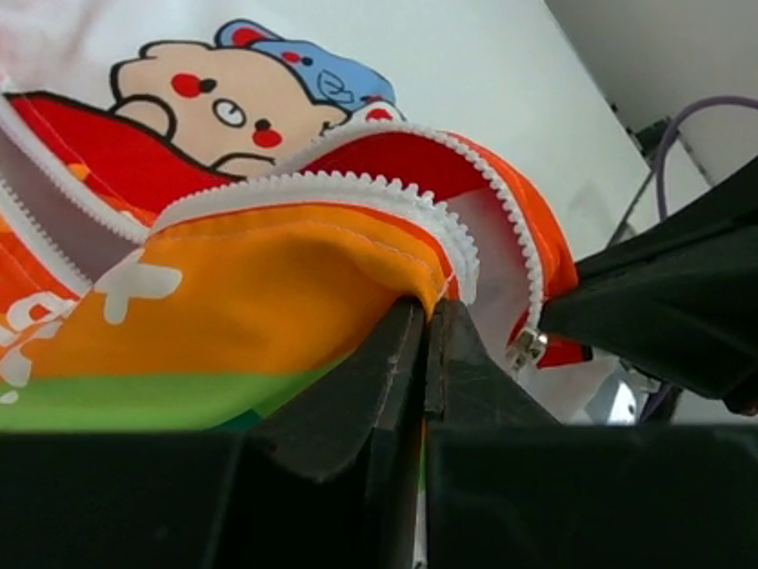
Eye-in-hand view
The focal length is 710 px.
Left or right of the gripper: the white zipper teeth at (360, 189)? Left.
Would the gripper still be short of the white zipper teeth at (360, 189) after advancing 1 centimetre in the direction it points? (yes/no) Yes.
